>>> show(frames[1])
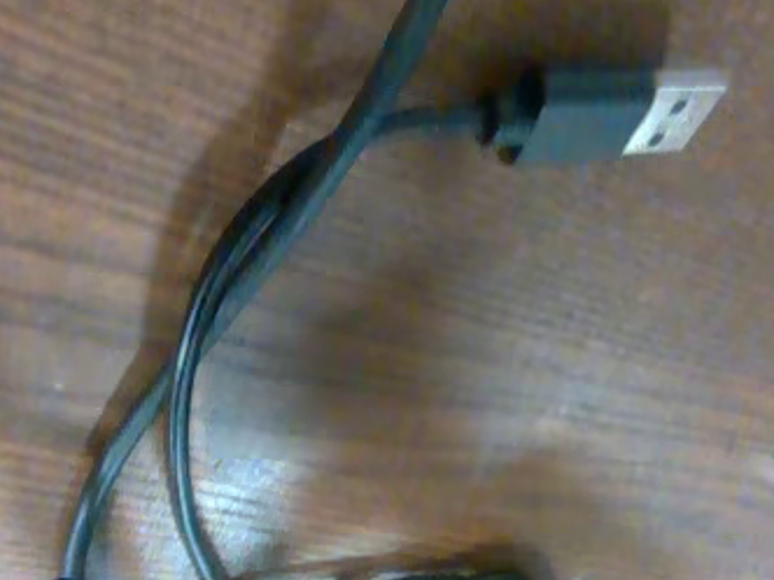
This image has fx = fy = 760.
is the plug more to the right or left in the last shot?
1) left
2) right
2
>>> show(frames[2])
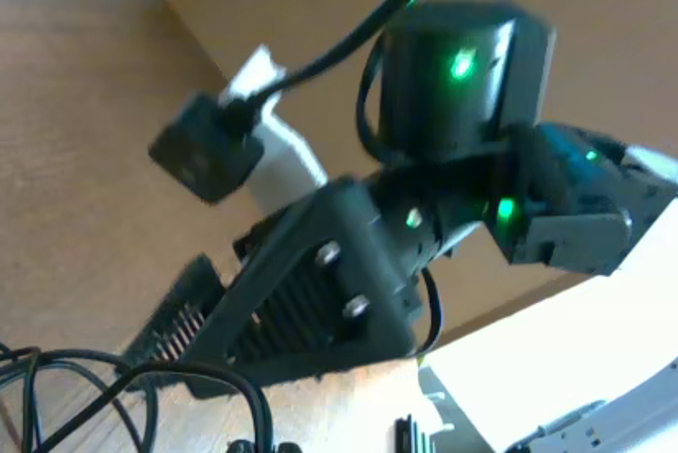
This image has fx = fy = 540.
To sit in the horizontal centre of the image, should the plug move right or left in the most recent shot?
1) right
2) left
1
